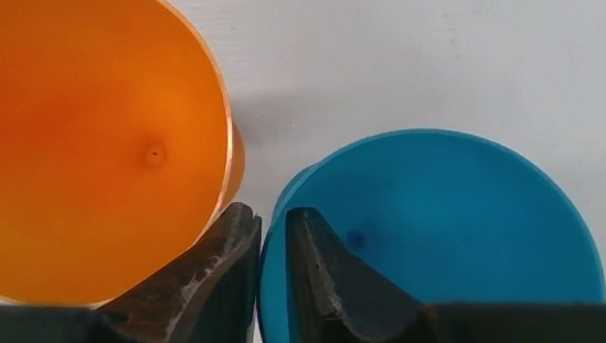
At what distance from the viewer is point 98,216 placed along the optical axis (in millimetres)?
190

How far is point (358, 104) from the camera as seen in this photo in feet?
0.996

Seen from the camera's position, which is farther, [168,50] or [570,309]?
[168,50]

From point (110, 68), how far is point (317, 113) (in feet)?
0.463

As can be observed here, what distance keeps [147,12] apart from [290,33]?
0.168m

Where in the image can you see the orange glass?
(50, 137)

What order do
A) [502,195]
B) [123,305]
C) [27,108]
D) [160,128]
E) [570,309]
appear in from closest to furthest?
[570,309]
[123,305]
[502,195]
[27,108]
[160,128]

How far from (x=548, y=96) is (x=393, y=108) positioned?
0.088 metres

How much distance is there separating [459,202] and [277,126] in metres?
0.160

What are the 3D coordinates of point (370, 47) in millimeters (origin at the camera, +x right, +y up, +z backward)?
(37, 68, -304)

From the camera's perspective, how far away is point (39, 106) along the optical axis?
0.172m

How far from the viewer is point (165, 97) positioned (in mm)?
211

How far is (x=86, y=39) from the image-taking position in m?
0.159

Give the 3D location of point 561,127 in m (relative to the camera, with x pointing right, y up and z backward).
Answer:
(0.144, 0.025, -0.312)

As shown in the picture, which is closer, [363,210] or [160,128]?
[363,210]

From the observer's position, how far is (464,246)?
0.155 meters

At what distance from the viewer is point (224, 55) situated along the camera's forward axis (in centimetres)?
29.8

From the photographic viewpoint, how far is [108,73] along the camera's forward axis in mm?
182
